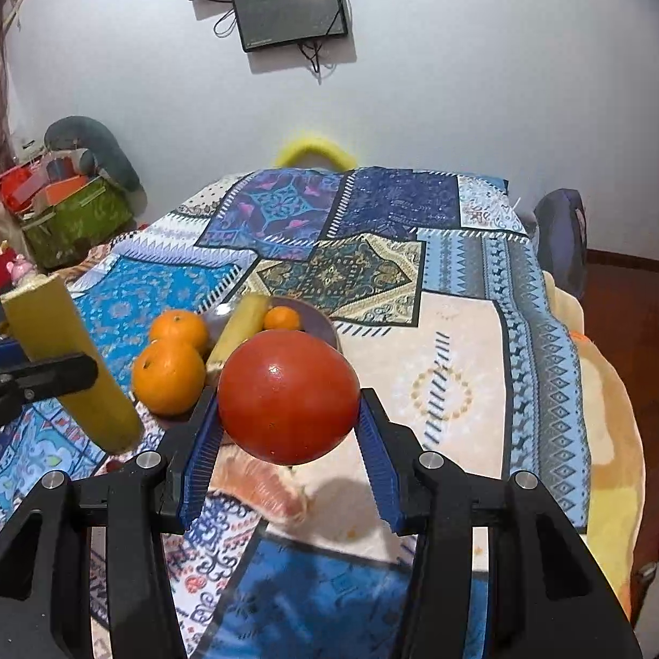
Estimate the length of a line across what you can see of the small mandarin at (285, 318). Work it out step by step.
Actual span ≈ 3.5 cm
Endpoints: (264, 318), (300, 318)
Span in pixels = 300 - 264 = 36 px
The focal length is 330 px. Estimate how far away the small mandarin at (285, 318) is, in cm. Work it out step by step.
Distance from the camera = focal length · actual span / span in pixels = 330 · 3.5 / 36 = 32.1 cm
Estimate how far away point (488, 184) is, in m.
0.466
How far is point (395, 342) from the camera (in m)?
0.307
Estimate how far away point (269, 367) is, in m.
0.098
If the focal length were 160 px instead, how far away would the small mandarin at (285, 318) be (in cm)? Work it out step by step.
Distance from the camera = focal length · actual span / span in pixels = 160 · 3.5 / 36 = 15.6 cm
